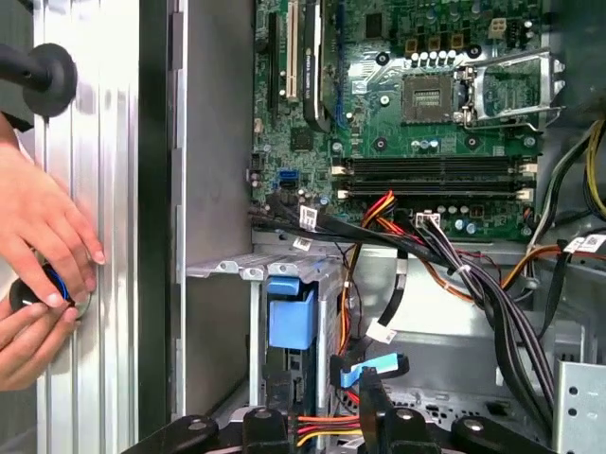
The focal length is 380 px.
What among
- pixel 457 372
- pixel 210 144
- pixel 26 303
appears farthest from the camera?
pixel 26 303

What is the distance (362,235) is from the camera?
268 mm

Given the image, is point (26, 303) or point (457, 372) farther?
point (26, 303)

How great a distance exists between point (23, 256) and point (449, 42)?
17.61 inches

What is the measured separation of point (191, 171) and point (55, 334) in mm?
280

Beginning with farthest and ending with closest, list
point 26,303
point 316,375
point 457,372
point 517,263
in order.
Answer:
point 26,303
point 457,372
point 517,263
point 316,375

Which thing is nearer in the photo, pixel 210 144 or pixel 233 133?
pixel 210 144

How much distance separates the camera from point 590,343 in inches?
8.36

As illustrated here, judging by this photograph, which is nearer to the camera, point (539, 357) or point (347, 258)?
point (539, 357)

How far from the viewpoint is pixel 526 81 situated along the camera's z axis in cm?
29.6

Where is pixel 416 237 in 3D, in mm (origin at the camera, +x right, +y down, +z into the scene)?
(84, 5, 275)

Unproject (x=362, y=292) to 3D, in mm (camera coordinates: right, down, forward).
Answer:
(57, 58, 353)

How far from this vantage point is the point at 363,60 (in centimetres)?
33.0

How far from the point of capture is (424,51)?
31.6cm

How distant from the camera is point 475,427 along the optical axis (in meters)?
0.10

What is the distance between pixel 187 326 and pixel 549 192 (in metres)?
0.29

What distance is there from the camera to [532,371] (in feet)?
0.75

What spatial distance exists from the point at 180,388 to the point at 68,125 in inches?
14.37

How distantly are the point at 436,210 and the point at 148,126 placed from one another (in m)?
0.23

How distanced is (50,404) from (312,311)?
42.8cm

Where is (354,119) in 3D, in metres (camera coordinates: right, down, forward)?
(0.047, -0.099, 0.334)

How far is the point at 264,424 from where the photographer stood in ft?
0.34

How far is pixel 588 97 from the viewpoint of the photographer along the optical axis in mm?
238
